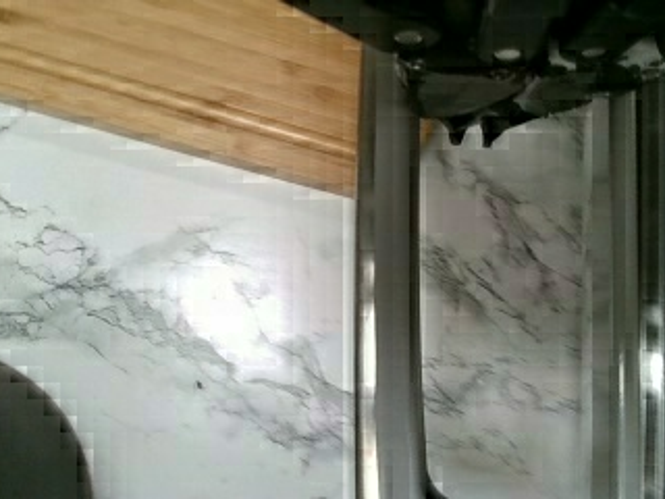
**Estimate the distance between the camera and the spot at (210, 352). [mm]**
About 323 mm.

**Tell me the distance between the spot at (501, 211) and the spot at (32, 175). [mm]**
About 240 mm.

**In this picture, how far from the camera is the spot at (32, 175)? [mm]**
About 329 mm.

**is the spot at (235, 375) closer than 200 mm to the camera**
No.

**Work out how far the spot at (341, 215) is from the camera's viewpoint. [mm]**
About 331 mm.

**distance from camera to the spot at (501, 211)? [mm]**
About 333 mm.

